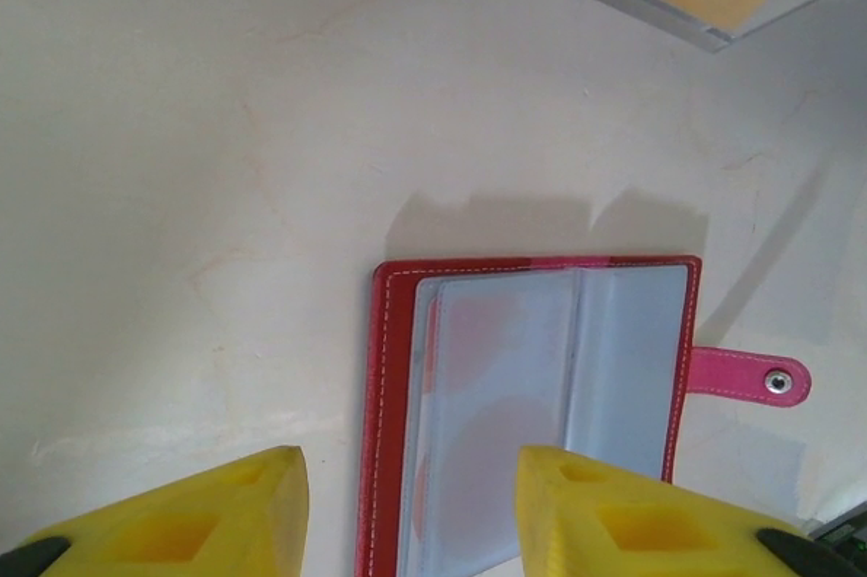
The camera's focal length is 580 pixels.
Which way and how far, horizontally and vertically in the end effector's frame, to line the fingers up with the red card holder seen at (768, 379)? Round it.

Right 15 cm, down 8 cm

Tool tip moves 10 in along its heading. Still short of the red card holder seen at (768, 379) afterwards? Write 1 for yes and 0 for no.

0

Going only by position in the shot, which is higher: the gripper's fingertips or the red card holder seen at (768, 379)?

The red card holder seen at (768, 379)

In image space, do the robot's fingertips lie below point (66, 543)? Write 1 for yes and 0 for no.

0

